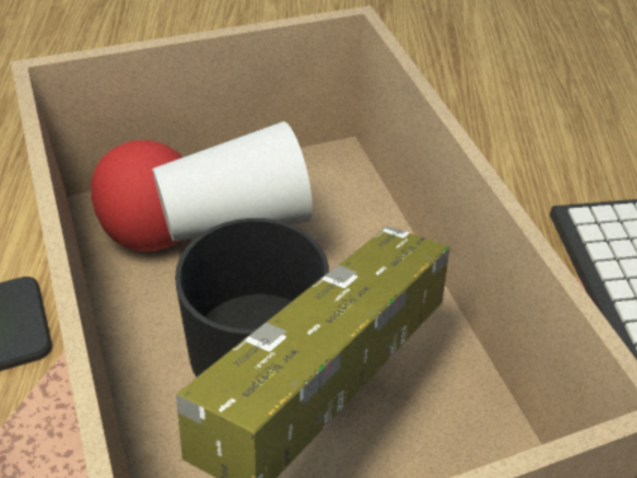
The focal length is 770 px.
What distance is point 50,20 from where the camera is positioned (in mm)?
791

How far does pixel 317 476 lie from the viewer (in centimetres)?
45.3

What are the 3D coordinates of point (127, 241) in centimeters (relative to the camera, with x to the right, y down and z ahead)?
(-13.1, 0.2, 53.7)

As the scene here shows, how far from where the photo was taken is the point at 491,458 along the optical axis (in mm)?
462

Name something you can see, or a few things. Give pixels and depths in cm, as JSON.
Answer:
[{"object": "box", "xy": [309, 360], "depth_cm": 35.1}, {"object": "cup", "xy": [236, 183], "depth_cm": 48.2}]

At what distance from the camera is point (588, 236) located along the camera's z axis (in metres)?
0.579

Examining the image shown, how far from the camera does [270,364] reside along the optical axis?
34.8cm

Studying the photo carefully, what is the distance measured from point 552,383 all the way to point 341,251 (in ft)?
0.648

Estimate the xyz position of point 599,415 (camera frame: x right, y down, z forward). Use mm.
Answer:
(149, 93, 398)

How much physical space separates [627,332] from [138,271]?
34.7 cm

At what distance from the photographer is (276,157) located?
1.595 feet

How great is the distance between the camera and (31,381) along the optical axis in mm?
502

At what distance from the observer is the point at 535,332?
445 mm
